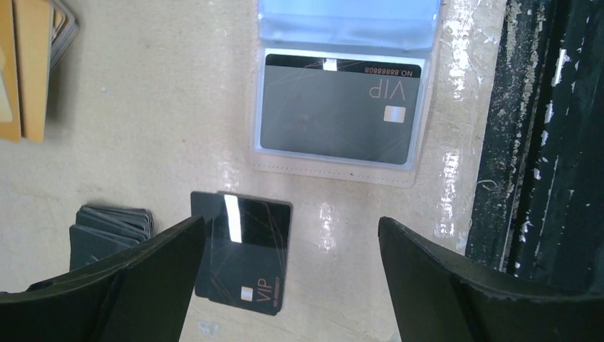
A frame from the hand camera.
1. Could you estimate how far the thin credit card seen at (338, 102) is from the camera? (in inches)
7 inches
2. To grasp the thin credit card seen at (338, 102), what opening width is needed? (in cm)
5 centimetres
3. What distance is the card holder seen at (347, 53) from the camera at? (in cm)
17 centimetres
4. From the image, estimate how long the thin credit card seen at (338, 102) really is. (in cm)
9 centimetres
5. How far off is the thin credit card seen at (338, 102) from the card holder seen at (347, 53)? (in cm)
3 centimetres
